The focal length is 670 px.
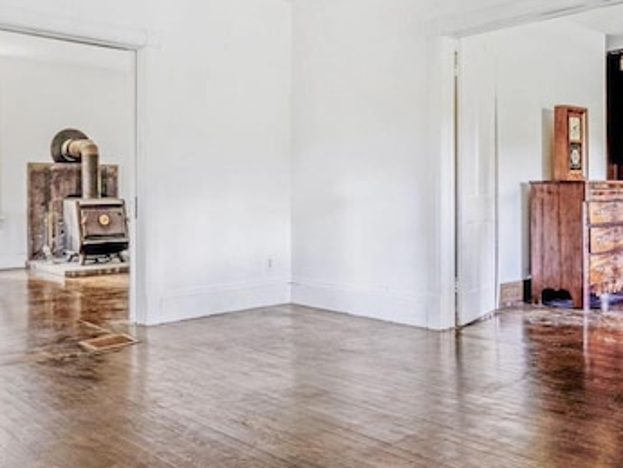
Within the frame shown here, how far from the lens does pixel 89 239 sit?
27.6 feet

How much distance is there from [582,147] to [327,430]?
15.1 feet

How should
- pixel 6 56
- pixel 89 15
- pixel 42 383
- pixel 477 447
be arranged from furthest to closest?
pixel 6 56 > pixel 89 15 > pixel 42 383 > pixel 477 447

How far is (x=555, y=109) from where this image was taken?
250 inches

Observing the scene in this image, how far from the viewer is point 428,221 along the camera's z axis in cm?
510

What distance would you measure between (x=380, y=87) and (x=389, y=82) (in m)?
0.10

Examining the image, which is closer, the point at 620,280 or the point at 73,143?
the point at 620,280

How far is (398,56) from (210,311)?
256 centimetres

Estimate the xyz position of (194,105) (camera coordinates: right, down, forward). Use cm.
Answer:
(-96, -105, 541)

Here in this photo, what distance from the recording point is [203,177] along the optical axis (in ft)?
18.1

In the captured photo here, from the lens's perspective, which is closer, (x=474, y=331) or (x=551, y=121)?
(x=474, y=331)

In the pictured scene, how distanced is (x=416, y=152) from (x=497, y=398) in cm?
227

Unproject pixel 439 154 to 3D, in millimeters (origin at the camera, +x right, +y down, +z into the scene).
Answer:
(952, -596, 4979)

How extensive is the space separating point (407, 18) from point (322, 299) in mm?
2456

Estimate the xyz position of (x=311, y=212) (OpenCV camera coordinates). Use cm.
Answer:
(0, -20, 599)

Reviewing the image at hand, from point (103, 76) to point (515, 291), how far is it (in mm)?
6566

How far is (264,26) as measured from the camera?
19.3 feet

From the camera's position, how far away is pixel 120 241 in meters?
8.69

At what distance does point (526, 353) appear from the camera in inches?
169

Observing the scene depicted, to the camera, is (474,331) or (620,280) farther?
(620,280)

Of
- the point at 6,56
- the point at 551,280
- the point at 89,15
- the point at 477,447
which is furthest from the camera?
the point at 6,56

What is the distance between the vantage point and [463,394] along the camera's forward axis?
3.45 m

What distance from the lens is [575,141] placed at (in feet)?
20.9
